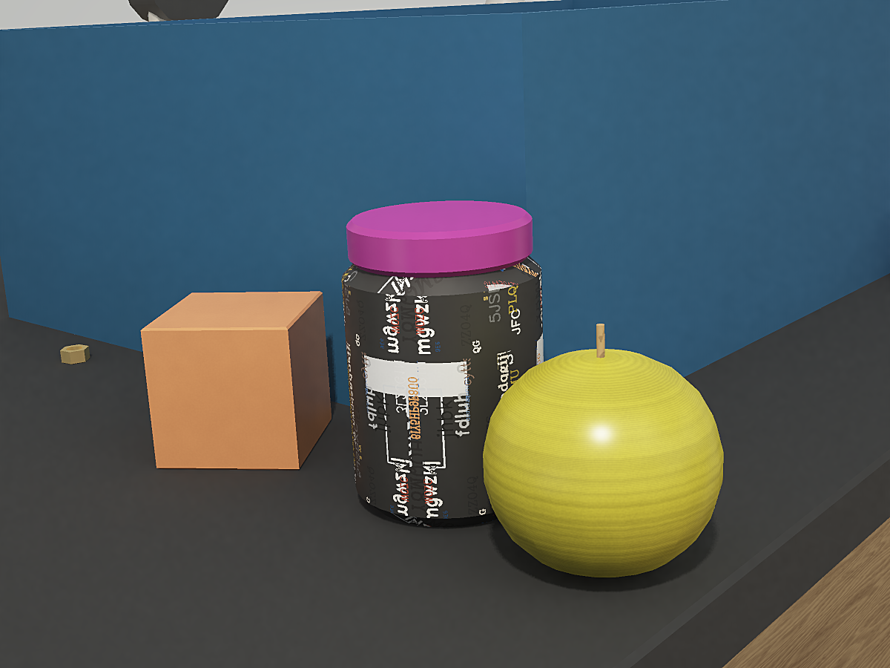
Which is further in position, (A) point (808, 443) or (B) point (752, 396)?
(B) point (752, 396)

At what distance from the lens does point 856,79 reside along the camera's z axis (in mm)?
664

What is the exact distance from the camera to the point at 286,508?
0.437 m

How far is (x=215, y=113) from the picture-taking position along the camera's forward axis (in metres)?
0.559

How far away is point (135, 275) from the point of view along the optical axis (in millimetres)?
633

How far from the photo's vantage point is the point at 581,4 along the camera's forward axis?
1.104m

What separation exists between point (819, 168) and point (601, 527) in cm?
37.0

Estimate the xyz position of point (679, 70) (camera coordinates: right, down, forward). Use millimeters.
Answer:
(102, -114, 521)

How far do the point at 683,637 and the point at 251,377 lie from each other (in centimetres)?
19.7

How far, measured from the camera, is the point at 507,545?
0.400m

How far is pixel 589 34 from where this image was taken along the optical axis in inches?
18.35

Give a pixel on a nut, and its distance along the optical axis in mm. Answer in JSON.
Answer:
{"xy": [75, 354], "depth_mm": 628}

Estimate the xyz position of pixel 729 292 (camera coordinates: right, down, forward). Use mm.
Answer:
(139, -21, 586)

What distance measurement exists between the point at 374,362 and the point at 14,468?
0.179 m

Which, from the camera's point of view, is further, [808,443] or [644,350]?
[644,350]

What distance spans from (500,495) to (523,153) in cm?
14.5

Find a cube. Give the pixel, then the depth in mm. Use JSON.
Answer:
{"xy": [238, 380], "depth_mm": 464}

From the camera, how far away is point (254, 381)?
0.463 meters

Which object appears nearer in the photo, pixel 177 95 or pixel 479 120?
pixel 479 120
